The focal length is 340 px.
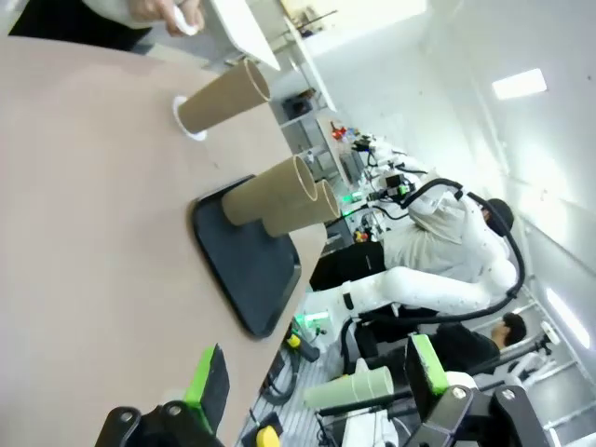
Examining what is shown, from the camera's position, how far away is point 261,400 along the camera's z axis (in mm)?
736

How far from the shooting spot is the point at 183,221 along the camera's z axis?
0.494m

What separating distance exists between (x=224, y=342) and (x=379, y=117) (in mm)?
5282

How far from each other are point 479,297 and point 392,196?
0.424 meters

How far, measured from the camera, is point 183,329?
0.410m

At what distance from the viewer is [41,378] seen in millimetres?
211

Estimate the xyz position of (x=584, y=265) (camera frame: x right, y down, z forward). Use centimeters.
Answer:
(290.0, 36.9, 252.9)

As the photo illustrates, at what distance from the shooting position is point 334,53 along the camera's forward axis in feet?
12.040

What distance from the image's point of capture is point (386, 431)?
4.255 feet

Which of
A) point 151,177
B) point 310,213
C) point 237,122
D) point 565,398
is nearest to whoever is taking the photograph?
point 151,177

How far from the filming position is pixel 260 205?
0.582 meters

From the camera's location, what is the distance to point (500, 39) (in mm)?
2650

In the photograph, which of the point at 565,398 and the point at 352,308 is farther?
the point at 565,398

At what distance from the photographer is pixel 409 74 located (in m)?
4.827

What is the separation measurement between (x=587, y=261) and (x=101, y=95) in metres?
3.778

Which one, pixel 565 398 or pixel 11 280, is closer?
pixel 11 280

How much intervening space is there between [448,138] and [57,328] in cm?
555.5

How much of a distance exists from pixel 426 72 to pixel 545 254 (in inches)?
128.81

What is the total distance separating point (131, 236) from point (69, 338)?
0.159 metres

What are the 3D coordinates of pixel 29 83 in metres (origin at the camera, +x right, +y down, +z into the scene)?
(-0.309, -0.168, 0.277)

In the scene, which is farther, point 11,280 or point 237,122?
point 237,122

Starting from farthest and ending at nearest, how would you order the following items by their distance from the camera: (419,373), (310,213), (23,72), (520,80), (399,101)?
(399,101) → (520,80) → (310,213) → (23,72) → (419,373)

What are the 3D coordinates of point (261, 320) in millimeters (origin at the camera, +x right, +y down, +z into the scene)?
(-64, 163, 590)
